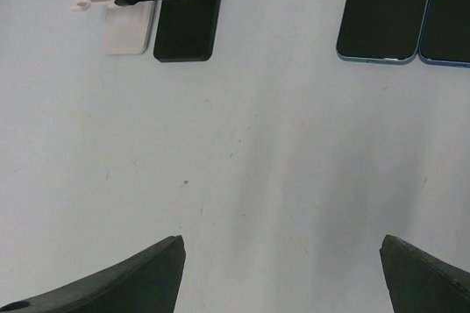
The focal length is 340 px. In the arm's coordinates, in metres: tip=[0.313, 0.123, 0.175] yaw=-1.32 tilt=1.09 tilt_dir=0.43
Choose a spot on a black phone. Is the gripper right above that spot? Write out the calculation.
Black phone: pixel (188, 21)
Going straight down, the gripper lands at: (342, 252)
Gap right in the picture ~ -0.153 m
Gap up in the picture ~ 0.246 m
Picture right, in the arm's axes = (cos(yaw), sin(yaw)) = (cos(-1.32), sin(-1.32)) = (0.248, -0.969)
Picture up, in the arm's axes = (-sin(yaw), cos(yaw)) = (0.969, 0.248)
Move = gap right * picture right + gap up * picture up = -0.153 * (0.248, -0.969) + 0.246 * (0.969, 0.248) = (0.200, 0.209) m
New position = tip + move = (0.313, 0.123) + (0.200, 0.209) = (0.513, 0.332) m
Distance to move = sqrt(0.200**2 + 0.209**2) = 0.289 m
Lined up (within 0.02 m)? 0.289 >= 0.02, so no
